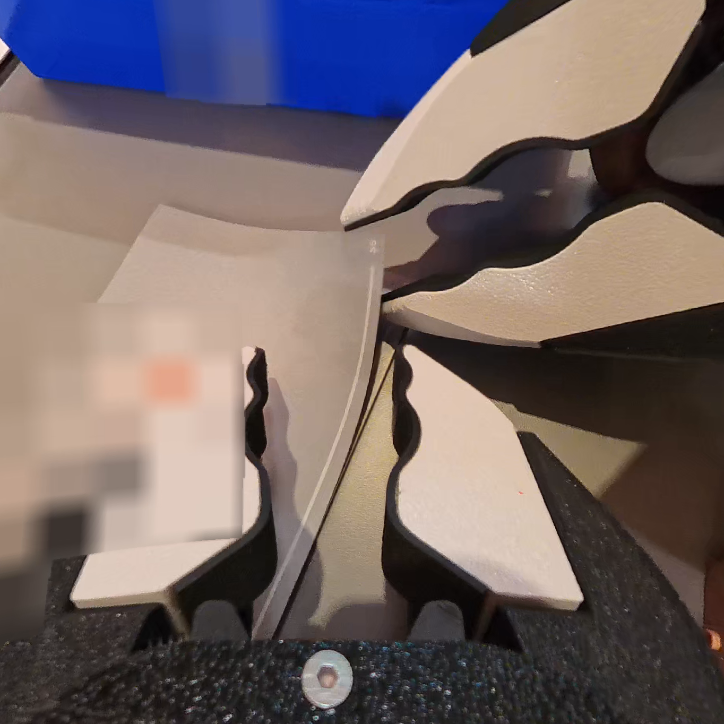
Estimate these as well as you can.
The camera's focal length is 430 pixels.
Q1. Pick the farther one: pixel x=505, y=469 or the grey worktable near x=165, y=164.
A1. The grey worktable near x=165, y=164 is further away.

Q2. So how far away from us is pixel x=398, y=253 in this picture?
A2. Estimated at 0.178 m.

Q3. Seen from the camera, which is farther off, pixel x=303, y=462 or pixel x=503, y=332?
A3. My answer is pixel x=303, y=462.

Q4. Quick one: how much further out is pixel x=405, y=220 than pixel x=531, y=434?
A4. It's 0.092 m deeper.

